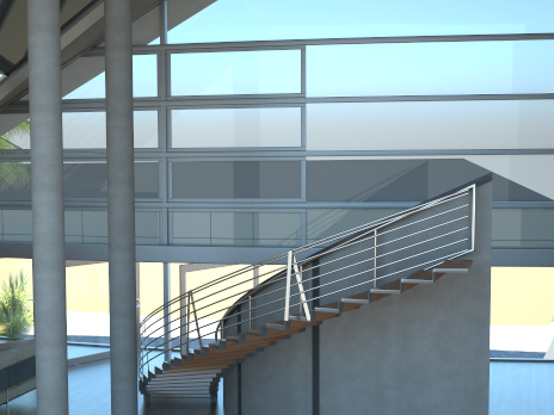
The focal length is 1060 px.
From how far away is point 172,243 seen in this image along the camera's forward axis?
18570 mm

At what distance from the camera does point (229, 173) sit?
18300 mm

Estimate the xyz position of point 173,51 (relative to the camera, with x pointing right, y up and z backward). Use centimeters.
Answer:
(-179, 269, -1837)

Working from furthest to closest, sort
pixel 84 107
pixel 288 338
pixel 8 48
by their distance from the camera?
pixel 84 107, pixel 8 48, pixel 288 338

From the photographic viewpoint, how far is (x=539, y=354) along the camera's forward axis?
20253 mm

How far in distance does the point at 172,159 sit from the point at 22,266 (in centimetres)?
460

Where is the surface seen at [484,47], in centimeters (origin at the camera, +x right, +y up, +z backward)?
(337, 262, -1769)

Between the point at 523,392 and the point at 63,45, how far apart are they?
941 cm

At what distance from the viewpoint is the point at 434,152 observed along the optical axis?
1777 cm

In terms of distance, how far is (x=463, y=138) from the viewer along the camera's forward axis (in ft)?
58.3

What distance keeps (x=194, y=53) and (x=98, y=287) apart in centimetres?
478

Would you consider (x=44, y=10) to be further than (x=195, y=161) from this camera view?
No

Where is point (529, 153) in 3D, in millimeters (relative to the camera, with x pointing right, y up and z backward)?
(4118, 880, -17677)

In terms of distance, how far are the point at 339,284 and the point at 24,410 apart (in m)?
5.72

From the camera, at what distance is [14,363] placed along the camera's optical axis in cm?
1573

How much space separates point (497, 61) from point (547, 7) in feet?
3.79

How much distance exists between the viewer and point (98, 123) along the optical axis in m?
18.8

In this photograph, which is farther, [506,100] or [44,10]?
[506,100]

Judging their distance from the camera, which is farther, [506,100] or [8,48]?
[506,100]

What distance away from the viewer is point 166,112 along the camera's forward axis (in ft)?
60.6

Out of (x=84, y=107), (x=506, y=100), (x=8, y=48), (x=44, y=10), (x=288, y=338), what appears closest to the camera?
(x=44, y=10)

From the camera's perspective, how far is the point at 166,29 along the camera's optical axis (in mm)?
18410

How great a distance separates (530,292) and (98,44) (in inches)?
606
